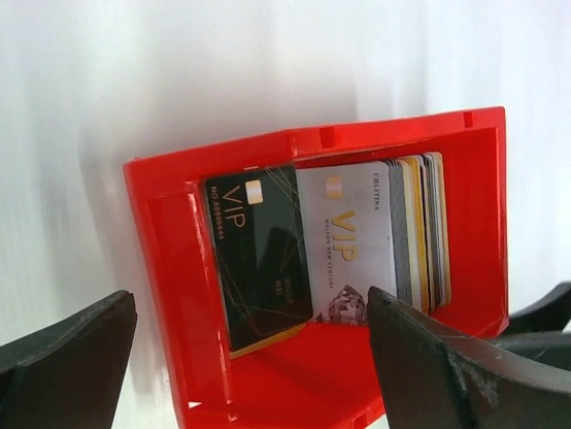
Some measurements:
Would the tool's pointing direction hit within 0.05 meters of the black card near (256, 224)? yep
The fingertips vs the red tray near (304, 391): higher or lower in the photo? higher
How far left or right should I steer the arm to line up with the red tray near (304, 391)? right: 0.025 meters
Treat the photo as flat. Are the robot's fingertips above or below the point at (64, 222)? below
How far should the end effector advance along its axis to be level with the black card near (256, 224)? ~0.061 meters
